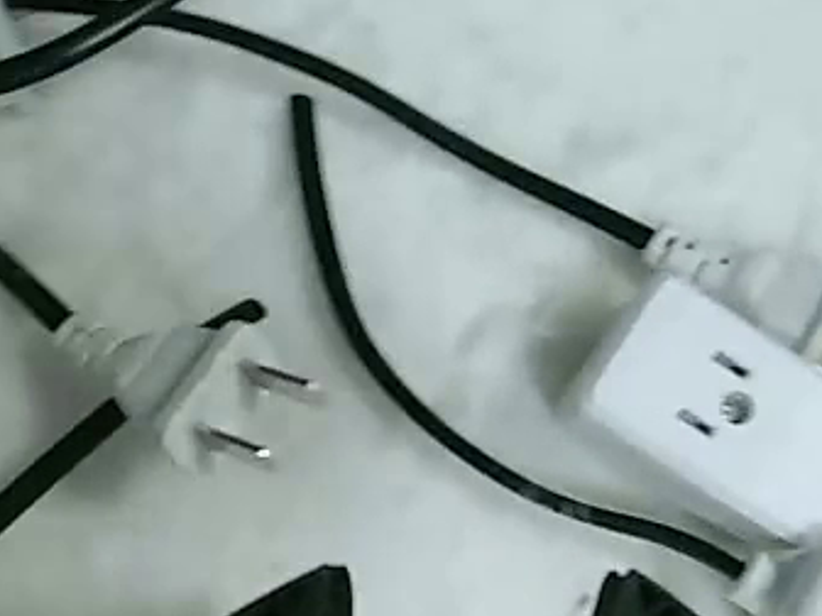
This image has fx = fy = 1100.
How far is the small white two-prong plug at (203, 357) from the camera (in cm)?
18.9
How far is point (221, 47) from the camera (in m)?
0.205
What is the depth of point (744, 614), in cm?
19.4
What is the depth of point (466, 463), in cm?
19.7
